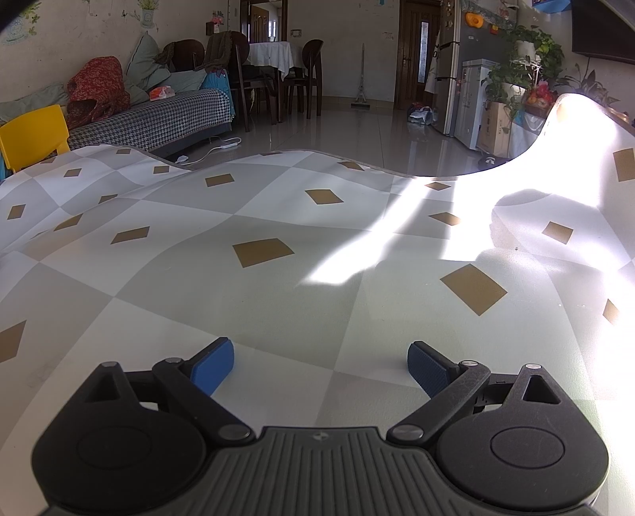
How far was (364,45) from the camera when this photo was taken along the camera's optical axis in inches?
135.62

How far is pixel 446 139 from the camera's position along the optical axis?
89.27 inches

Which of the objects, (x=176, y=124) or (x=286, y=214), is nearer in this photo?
(x=286, y=214)

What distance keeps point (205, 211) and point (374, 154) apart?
4.957 ft

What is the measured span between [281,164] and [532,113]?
1.668 metres

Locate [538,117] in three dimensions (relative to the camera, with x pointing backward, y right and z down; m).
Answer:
(-1.146, 1.244, -0.897)

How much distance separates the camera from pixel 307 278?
0.698 ft

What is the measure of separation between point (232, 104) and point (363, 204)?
194.1 centimetres

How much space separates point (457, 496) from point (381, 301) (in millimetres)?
161

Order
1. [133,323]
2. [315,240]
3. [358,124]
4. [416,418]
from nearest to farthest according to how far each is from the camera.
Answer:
[416,418], [133,323], [315,240], [358,124]

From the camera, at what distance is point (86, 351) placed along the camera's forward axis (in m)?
0.149

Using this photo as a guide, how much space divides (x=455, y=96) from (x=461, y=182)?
2.271 metres

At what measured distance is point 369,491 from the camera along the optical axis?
4.1cm

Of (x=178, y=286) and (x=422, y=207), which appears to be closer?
(x=178, y=286)

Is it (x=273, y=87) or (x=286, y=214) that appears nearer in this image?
(x=286, y=214)

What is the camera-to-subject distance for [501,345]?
0.160 metres

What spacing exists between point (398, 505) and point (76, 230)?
0.444 metres

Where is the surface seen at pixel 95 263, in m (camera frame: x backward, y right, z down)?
(-0.229, -0.219, -0.012)

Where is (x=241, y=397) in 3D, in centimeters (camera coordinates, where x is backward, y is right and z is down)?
(-13.8, -4.0, 6.2)

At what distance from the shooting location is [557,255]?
0.883ft

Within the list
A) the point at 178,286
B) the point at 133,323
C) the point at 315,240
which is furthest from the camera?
the point at 315,240

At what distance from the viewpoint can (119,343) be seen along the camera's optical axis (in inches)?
6.22

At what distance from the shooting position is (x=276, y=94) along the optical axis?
7.085ft
